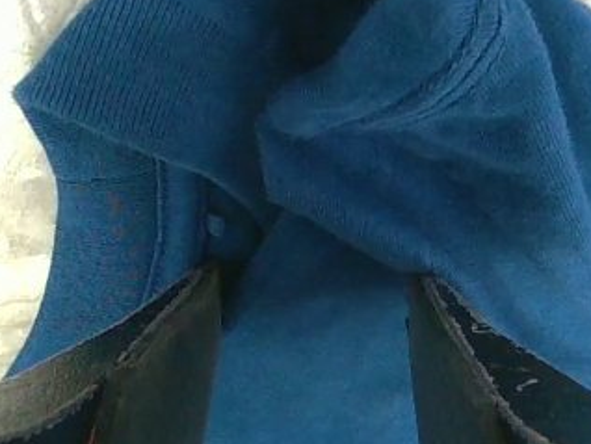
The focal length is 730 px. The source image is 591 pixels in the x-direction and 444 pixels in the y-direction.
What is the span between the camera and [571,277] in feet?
0.517

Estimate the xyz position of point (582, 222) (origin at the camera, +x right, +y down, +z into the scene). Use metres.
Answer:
(0.059, 0.000, 0.147)

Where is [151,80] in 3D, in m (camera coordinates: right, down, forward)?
(-0.023, -0.023, 0.120)

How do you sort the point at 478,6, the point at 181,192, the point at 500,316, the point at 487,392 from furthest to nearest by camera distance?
the point at 500,316 → the point at 181,192 → the point at 478,6 → the point at 487,392

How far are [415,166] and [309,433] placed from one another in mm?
75

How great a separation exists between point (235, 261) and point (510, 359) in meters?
0.066

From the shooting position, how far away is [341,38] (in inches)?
4.94

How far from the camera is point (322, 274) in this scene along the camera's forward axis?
0.150 metres

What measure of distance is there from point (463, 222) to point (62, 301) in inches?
3.16

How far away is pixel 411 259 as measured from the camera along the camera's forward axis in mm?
146

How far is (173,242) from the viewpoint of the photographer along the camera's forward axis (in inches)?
5.45

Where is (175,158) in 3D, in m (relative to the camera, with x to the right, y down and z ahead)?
(-0.021, -0.011, 0.127)

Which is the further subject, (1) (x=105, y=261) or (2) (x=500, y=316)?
(2) (x=500, y=316)

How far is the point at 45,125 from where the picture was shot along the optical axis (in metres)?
0.124

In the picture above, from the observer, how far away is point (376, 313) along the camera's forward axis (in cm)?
15.9

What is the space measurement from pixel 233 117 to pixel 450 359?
5.8cm

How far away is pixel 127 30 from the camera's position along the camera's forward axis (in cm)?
11.5

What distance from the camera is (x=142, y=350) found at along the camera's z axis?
0.099m

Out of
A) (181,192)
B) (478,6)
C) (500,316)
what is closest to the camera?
(478,6)

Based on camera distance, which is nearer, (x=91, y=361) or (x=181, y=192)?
(x=91, y=361)

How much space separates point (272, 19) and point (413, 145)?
0.116 ft

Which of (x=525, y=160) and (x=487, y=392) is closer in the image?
(x=487, y=392)

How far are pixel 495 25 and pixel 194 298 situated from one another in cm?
6.8
